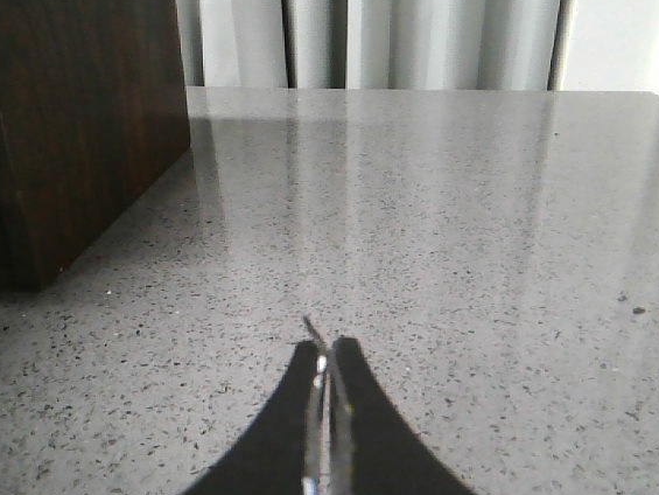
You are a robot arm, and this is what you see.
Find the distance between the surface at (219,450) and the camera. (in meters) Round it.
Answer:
0.21 m.
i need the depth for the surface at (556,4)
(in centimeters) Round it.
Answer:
67 cm.
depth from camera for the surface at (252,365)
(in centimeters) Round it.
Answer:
25 cm.
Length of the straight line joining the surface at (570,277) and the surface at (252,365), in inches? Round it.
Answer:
7 in.
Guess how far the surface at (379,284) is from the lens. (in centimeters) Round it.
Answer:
31 cm.
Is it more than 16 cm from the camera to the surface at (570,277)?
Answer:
Yep.
